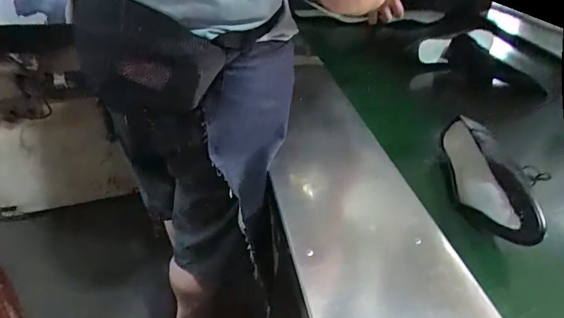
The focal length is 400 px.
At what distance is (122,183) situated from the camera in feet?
4.40

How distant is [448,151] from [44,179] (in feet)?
3.93

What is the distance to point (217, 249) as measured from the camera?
0.85 meters

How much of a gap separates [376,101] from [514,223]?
29.52 inches

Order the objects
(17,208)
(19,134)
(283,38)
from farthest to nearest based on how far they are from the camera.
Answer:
(17,208) → (19,134) → (283,38)

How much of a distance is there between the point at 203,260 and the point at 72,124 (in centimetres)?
60.4

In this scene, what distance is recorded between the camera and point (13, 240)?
1389mm

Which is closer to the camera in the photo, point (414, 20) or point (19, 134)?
point (19, 134)

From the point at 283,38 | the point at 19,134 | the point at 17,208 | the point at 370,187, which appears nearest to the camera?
the point at 283,38

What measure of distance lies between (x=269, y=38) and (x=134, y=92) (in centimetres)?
26.4

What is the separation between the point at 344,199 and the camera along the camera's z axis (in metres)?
1.08

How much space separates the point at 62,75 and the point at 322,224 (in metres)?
0.78

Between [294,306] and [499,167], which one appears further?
[294,306]

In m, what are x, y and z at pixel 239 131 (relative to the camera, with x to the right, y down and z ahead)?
(-0.067, -0.043, 0.632)

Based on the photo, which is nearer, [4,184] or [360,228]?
[360,228]

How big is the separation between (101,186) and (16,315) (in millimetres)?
629

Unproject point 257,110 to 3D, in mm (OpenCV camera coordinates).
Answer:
(-38, -75, 623)

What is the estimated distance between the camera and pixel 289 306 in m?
0.91

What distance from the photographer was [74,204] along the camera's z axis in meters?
1.40

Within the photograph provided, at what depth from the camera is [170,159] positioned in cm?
74.3

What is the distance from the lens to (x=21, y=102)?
1.10 m

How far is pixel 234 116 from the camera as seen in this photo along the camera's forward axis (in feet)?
2.04

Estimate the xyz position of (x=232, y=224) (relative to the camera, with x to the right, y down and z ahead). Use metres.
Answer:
(-0.100, 0.133, 0.820)
